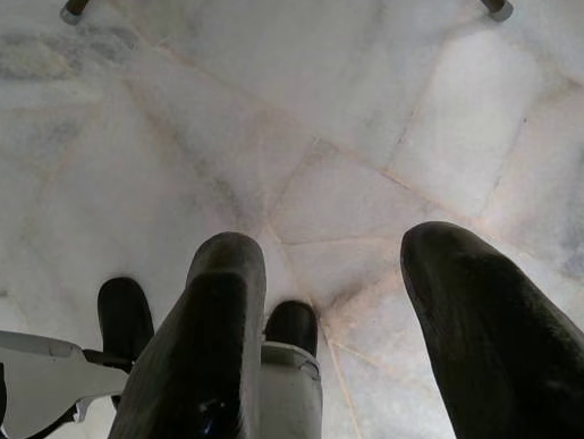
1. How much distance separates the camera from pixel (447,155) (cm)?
65.7 cm
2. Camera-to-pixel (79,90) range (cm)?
67.9 cm
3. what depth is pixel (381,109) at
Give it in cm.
66.4 cm
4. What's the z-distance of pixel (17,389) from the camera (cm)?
34.6 cm
